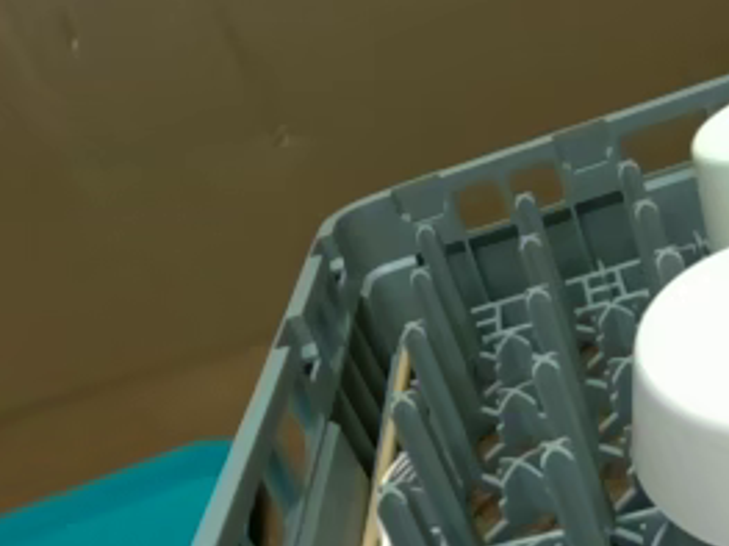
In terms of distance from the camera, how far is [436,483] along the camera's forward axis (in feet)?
1.139

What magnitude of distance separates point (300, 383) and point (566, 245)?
0.200 m

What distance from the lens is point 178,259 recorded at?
657mm

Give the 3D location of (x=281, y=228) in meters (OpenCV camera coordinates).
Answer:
(-0.057, -0.031, 0.639)

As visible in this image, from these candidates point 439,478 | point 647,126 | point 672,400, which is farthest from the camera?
point 647,126

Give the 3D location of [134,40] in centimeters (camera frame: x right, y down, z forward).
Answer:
(-14.8, -15.0, 59.7)

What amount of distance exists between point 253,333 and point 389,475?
0.301 m

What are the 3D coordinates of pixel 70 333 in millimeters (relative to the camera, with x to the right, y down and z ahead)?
(-221, 47, 693)

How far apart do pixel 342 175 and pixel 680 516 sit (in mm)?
395

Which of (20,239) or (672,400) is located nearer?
(672,400)

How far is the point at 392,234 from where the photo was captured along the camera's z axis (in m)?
0.520

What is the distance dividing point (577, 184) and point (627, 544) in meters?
0.226

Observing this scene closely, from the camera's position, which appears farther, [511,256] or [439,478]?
[511,256]

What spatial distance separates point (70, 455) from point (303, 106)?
0.933 ft

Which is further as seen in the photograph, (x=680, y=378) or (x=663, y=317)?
(x=663, y=317)

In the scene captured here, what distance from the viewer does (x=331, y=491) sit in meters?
0.365

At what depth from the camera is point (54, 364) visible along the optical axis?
70.6 centimetres

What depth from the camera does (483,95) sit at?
586 mm

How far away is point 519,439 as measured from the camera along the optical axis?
1.335 ft

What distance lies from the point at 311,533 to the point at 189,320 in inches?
14.42

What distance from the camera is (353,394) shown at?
0.444 metres

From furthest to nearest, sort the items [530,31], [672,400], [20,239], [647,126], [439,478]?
[20,239] → [530,31] → [647,126] → [439,478] → [672,400]

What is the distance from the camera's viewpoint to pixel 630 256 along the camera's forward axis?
0.505 meters
